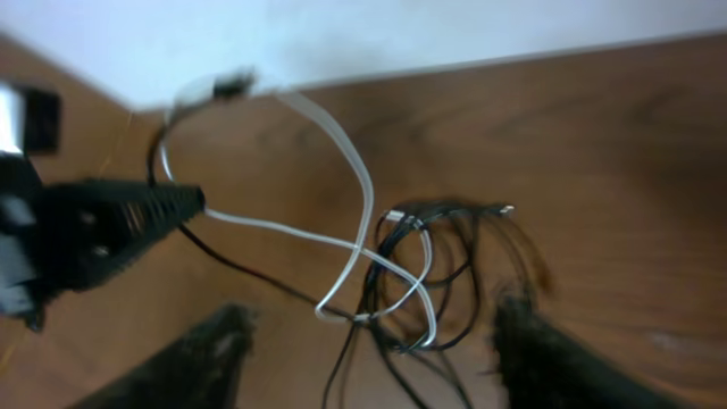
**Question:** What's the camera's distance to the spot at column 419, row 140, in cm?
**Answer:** approx. 48.3 cm

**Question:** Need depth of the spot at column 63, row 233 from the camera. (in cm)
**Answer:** approx. 20.9 cm

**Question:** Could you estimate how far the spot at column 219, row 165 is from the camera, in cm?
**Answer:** approx. 67.8 cm

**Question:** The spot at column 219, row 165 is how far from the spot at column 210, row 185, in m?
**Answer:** approx. 0.041 m

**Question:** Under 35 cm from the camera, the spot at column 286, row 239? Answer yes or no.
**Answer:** no

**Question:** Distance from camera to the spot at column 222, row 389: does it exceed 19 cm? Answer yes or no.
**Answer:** no

